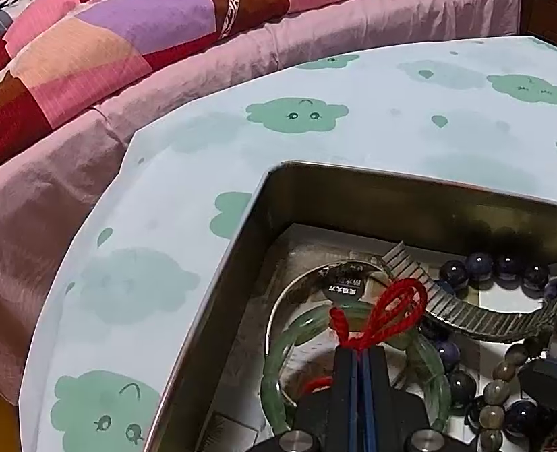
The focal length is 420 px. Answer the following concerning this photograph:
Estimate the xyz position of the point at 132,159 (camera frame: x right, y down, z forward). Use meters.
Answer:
(-0.104, -0.047, 0.280)

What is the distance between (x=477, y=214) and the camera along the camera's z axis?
0.519 ft

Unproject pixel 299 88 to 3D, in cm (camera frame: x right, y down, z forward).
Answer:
(1.3, -10.1, 29.3)

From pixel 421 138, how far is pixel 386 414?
0.199 m

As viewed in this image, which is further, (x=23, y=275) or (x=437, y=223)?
(x=23, y=275)

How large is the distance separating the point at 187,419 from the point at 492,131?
24.5cm

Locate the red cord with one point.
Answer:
(394, 310)

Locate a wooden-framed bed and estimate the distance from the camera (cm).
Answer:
(188, 10), 70.6 cm

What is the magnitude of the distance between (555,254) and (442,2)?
1099 mm

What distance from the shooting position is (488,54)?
31.6 cm

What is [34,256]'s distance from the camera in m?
0.626

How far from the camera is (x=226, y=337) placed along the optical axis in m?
0.150

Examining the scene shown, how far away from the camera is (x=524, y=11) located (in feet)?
3.936

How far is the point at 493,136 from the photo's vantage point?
0.789 feet

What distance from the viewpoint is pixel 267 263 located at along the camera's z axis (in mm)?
186

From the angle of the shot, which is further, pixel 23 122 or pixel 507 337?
pixel 23 122

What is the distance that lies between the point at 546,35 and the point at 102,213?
1591 mm

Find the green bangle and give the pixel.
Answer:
(282, 360)

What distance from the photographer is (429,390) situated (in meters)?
0.127

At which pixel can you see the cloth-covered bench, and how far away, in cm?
(417, 104), 26.8 cm

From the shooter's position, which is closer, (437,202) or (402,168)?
(437,202)
